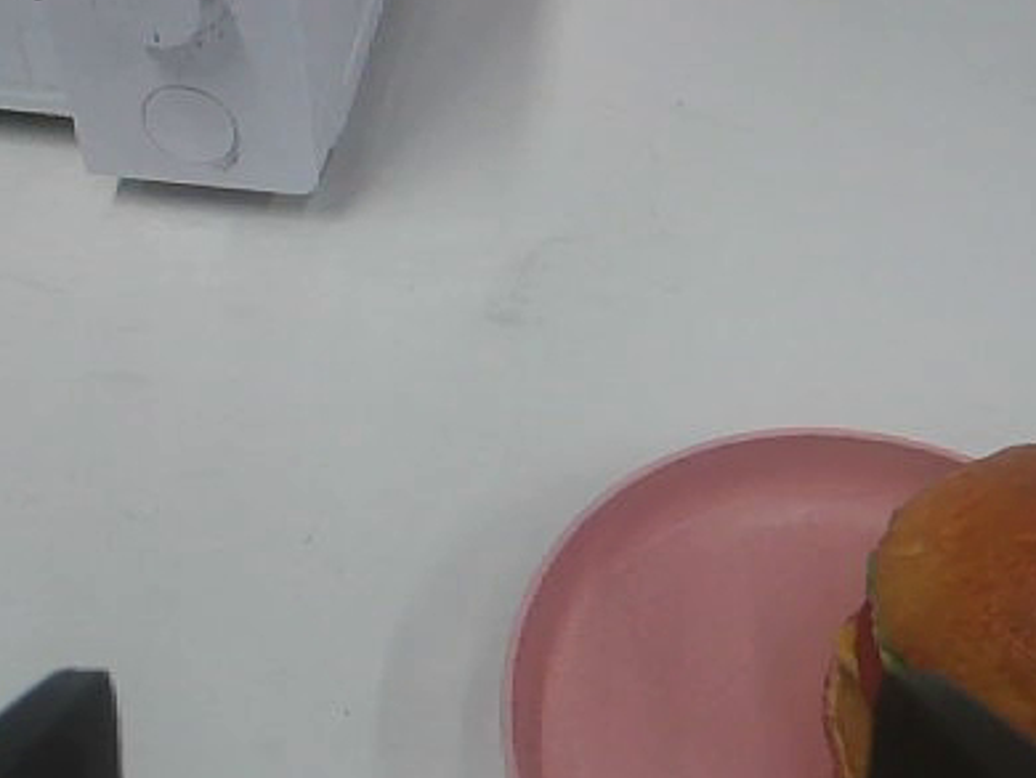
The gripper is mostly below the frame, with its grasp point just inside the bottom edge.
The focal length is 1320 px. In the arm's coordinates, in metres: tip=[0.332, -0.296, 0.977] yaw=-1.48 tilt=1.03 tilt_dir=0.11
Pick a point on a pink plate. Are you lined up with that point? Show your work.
Pink plate: at (673, 734)
Going straight down, the gripper lands: below the picture
Error right in the picture ≈ 0.047 m
Error up in the picture ≈ 0.113 m
Picture right, in the arm's axes = (cos(yaw), sin(yaw)) = (cos(-1.48), sin(-1.48)) = (0.091, -0.996)
Picture up, in the arm's axes = (-sin(yaw), cos(yaw)) = (0.996, 0.091)
Move = error right × picture right + error up × picture up = 0.047 × (0.091, -0.996) + 0.113 × (0.996, 0.091) = (0.117, -0.037) m
Target = tip + move = (0.332, -0.296) + (0.117, -0.037) = (0.449, -0.333) m
Distance to move = √(0.117² + (-0.037)²) = 0.123 m
Lined up (within 0.02 m)? 0.123 ≥ 0.02, so no
